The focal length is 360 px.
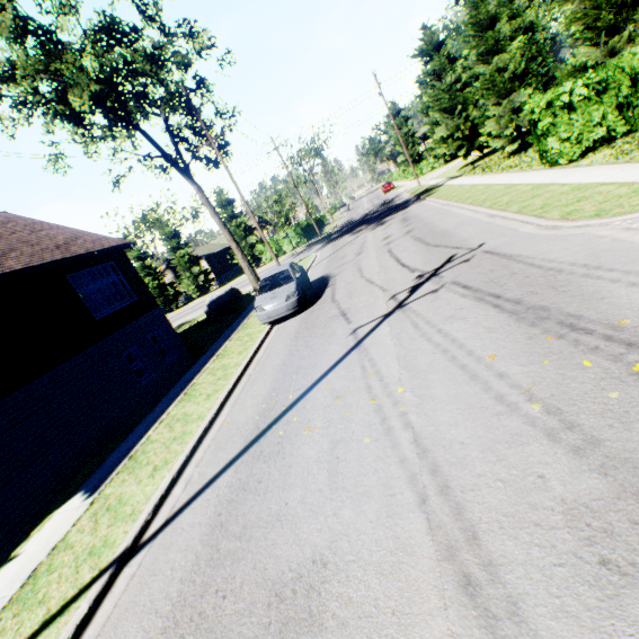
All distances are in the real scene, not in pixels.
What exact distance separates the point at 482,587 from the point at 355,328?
21.7ft

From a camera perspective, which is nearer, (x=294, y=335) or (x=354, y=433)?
(x=354, y=433)

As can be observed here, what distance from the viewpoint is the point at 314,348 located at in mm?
9302

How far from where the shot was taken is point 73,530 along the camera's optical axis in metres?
6.46

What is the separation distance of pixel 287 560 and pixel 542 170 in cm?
1734

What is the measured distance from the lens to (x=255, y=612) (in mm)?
3531

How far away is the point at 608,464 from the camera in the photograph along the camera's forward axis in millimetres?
3239

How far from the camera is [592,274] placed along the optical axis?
20.2 ft

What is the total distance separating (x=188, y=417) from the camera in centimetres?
885

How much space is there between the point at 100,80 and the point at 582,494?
24.4 metres

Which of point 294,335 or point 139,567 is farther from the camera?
point 294,335

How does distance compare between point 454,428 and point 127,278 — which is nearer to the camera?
point 454,428

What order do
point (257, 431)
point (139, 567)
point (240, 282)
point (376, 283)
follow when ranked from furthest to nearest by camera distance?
1. point (240, 282)
2. point (376, 283)
3. point (257, 431)
4. point (139, 567)

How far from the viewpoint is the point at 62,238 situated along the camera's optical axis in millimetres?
15931

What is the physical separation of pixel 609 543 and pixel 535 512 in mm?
506

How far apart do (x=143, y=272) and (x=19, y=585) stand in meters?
45.1

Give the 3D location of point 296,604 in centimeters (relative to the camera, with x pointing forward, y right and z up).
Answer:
(341, -22, -263)

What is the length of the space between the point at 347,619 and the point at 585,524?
6.70 ft

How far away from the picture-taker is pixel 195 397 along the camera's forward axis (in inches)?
395

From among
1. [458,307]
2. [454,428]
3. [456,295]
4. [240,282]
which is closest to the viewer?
[454,428]

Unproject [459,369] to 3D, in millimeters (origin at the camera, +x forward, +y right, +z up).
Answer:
(5510, 2082, -734)

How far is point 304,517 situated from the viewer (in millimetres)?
4309

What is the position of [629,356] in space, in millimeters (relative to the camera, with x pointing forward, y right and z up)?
(4195, 3468, -410)
